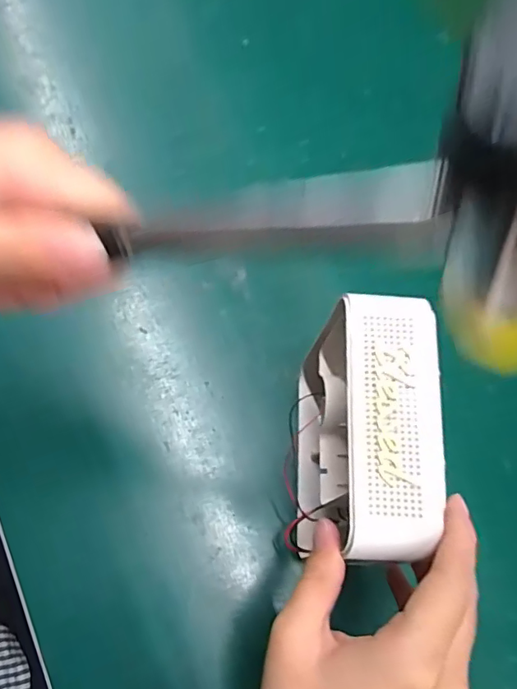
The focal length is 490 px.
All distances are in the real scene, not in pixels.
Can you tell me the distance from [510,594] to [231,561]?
0.166m

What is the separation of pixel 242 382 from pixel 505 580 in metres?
0.198

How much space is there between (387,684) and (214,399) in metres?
0.194

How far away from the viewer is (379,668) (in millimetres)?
168

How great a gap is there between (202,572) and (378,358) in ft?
0.513

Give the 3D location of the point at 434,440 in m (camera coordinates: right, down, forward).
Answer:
(0.073, 0.048, 0.227)

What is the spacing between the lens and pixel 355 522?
20.3 cm

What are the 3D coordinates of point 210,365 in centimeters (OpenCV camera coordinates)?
(-3.6, 2.1, 33.1)

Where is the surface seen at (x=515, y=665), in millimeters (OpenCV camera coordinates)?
(144, 188, 271)

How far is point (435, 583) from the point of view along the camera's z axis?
0.186m

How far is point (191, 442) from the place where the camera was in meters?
0.304

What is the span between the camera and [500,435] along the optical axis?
0.335 metres

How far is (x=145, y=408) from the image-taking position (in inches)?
12.22

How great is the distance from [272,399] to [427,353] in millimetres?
107

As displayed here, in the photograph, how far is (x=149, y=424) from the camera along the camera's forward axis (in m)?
0.305

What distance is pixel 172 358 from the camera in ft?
1.077

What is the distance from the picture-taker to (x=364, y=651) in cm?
17.5

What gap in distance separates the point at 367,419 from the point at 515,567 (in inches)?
6.46
